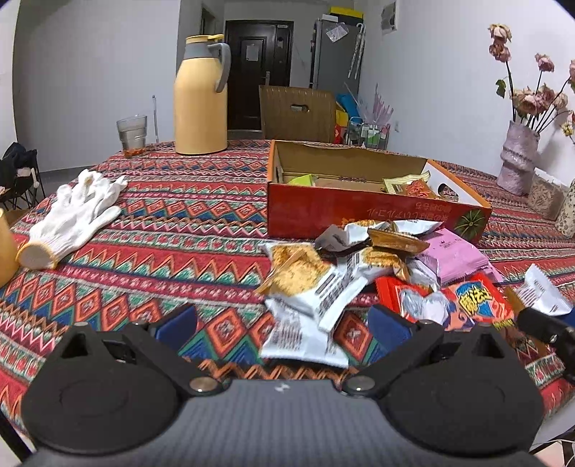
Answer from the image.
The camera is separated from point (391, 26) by 65.3 in.
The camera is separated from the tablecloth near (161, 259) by 10.9 in.
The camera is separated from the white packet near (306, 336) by 7.1 in.
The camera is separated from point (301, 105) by 47.0 in.
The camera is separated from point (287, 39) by 148.8 in.
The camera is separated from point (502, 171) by 26.6 in.
